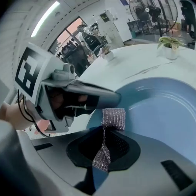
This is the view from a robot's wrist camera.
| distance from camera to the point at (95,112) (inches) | 4.9 |
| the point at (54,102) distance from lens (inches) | 3.1 |
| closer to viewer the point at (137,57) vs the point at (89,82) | point at (137,57) |
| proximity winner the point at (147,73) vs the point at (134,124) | point at (134,124) |
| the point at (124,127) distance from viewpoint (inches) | 4.0 |
